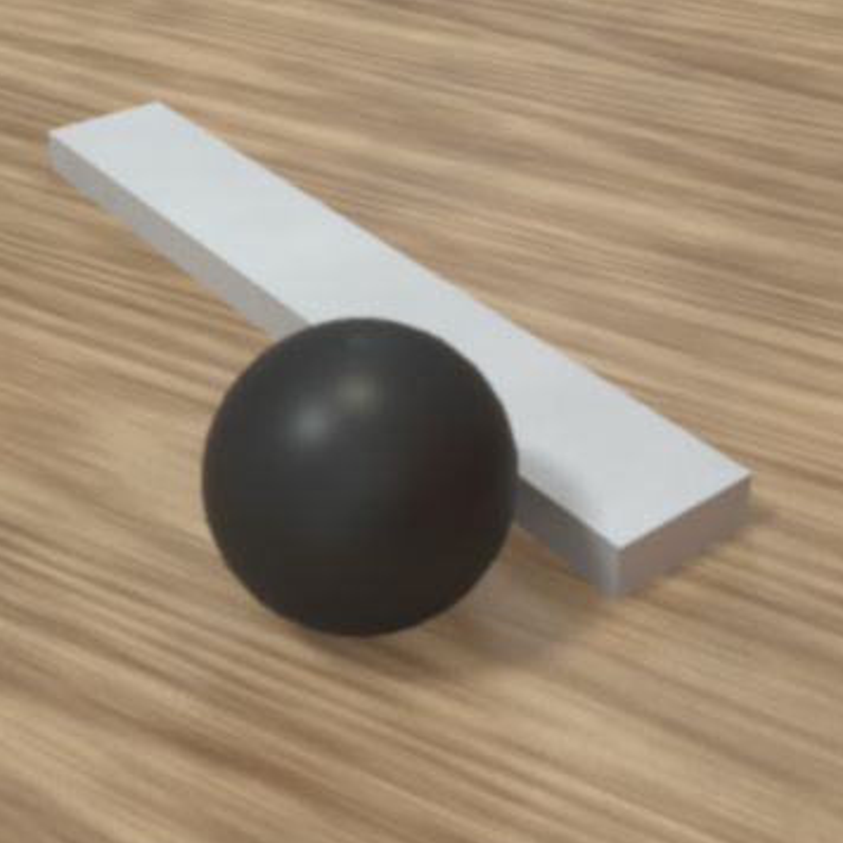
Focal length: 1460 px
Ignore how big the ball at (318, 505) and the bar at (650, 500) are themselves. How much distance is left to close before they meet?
about 0.008 m
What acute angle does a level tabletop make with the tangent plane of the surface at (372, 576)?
about 90 degrees
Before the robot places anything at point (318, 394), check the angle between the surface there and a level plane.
about 25 degrees
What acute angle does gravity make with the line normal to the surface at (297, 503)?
about 63 degrees
